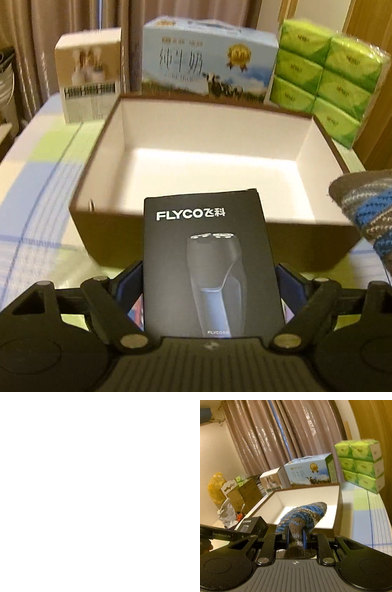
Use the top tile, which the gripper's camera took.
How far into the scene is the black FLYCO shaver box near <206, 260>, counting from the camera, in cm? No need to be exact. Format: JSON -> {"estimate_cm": 13}
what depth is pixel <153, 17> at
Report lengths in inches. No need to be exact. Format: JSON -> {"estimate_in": 44}
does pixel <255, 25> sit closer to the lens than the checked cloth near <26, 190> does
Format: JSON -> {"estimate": false}
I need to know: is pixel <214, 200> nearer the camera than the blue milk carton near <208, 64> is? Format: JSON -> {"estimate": true}
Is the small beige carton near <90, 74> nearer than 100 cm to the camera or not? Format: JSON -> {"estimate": true}
